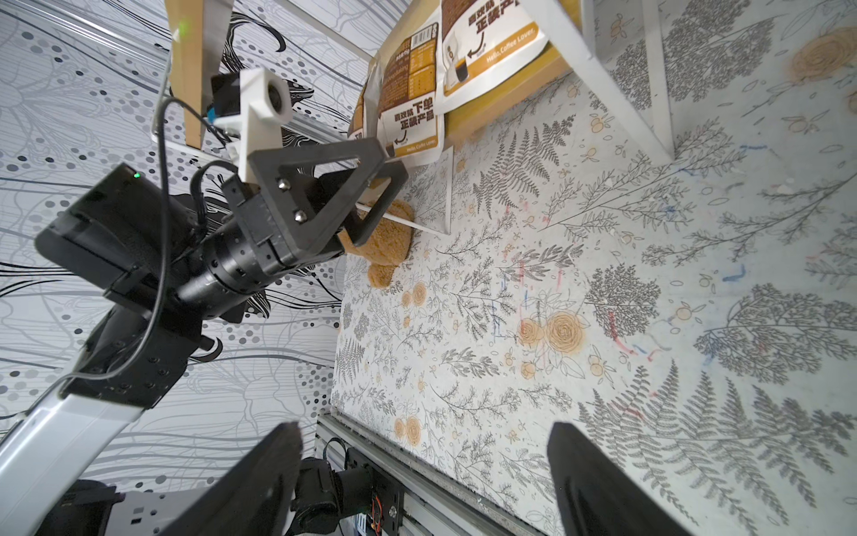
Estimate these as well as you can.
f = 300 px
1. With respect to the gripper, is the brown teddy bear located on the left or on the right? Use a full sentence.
Horizontally, the brown teddy bear is offset from the gripper to the left.
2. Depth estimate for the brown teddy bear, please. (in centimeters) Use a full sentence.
Measured from the camera, the brown teddy bear is 52.2 centimetres away.
